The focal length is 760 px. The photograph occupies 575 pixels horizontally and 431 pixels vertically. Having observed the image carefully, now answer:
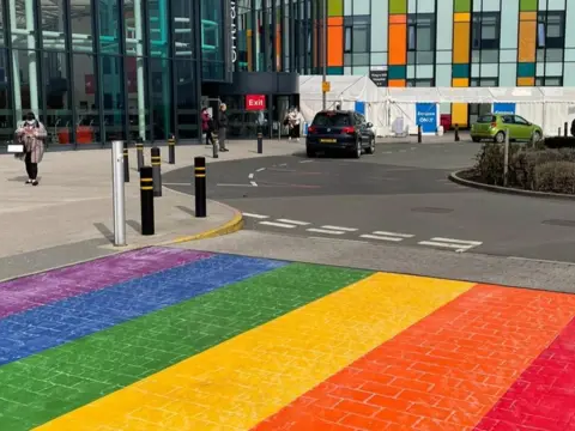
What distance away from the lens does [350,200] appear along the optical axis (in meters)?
15.9

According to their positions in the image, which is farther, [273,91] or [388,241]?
[273,91]

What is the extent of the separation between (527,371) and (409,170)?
18603mm

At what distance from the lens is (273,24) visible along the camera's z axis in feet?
143

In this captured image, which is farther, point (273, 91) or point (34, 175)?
point (273, 91)

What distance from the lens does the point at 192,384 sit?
5186 millimetres

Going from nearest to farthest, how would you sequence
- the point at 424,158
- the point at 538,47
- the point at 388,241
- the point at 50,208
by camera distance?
the point at 388,241
the point at 50,208
the point at 424,158
the point at 538,47

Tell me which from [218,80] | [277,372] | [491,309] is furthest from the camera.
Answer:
[218,80]

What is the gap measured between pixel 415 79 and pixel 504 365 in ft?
171

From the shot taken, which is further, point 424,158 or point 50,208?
point 424,158

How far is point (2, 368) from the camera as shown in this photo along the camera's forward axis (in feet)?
18.2

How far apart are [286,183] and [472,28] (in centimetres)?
3930

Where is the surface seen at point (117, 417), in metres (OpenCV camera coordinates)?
(-1.04, 1.23, 4.64)

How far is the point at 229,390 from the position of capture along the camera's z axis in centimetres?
507

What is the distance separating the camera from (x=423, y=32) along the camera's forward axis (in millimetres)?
55297

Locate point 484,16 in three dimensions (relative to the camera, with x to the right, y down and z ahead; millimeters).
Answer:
(14026, -14197, 53991)

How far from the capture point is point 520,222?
12.9 meters

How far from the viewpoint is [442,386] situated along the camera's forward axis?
5142 mm

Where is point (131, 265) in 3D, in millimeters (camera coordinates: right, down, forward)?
(-1886, 600, 9145)

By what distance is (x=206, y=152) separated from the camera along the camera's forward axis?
31.1m

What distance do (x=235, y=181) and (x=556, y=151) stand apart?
8.41 meters

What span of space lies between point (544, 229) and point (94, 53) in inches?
943

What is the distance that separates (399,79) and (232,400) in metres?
53.2
